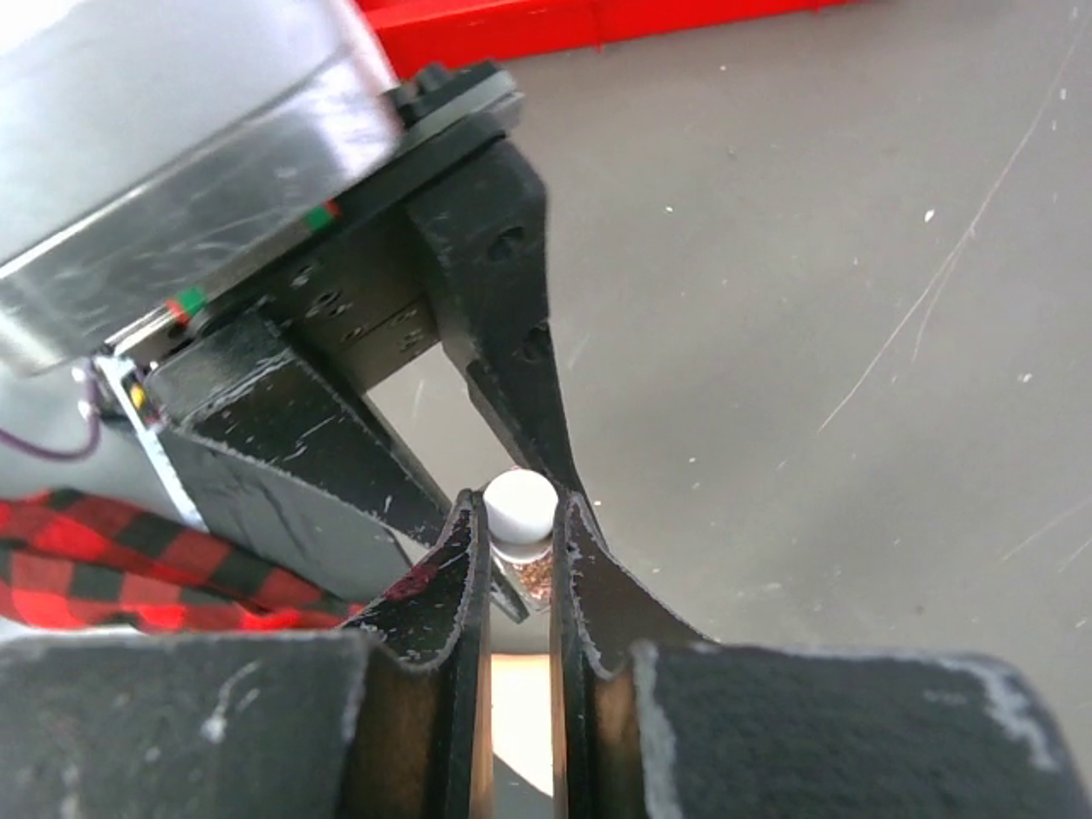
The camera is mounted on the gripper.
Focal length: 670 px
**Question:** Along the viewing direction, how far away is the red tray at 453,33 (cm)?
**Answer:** 44.9 centimeters

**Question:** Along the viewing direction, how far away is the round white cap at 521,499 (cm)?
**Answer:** 13.3 centimeters

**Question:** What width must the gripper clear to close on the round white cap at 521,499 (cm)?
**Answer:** 1.4 centimeters

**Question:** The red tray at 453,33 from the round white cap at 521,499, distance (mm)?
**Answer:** 424 millimeters

